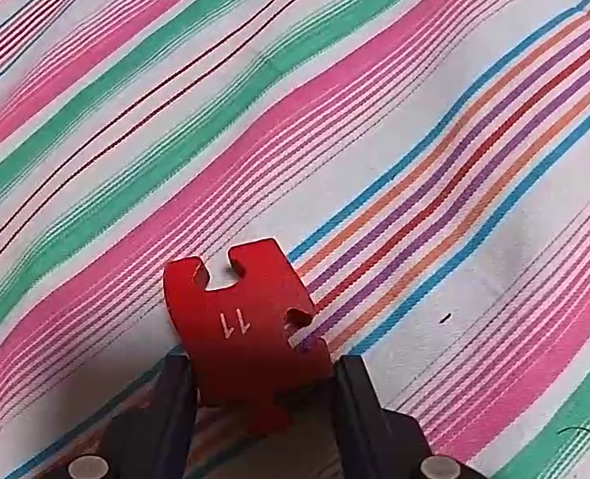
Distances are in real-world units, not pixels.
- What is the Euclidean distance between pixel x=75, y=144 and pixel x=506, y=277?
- A string stretched from pixel x=75, y=144 to pixel x=506, y=277 would measure 14.3 centimetres.
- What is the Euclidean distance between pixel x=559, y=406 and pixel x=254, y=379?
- A string stretched from pixel x=559, y=406 to pixel x=254, y=379 would measure 7.5 centimetres.
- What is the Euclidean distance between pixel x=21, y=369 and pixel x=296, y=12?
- A string stretched from pixel x=21, y=369 to pixel x=296, y=12 would measure 15.0 centimetres.
